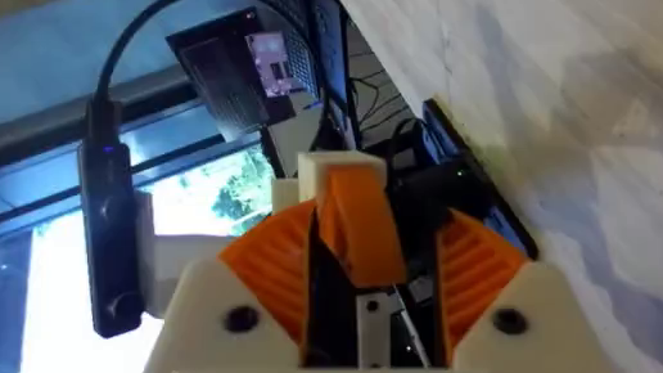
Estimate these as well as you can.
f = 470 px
Is the spot at pixel 58,149 more distant from the camera than 8 m? Yes or no? no
How much distance separates the camera from the spot at pixel 649,320? I need it in metres. Just the number. 0.26
Are the camera and the spot at pixel 652,358 separated by more than 0.39 m? Yes or no? no
1.8 m — is the spot at pixel 220,179 closer than that to the camera? Yes or no? no
In this image, is the spot at pixel 70,139 over 2 m away from the camera? Yes or no? yes
What's the depth to the spot at pixel 244,201? I need it in metres. Just the number. 3.65
Distance from the spot at pixel 70,139 to the spot at pixel 649,320? I need it in metres. Just the number. 3.68
Roughly how far is the spot at pixel 652,358 from the spot at pixel 220,179 in the actual scene? I need it in metres. Just the number. 3.54
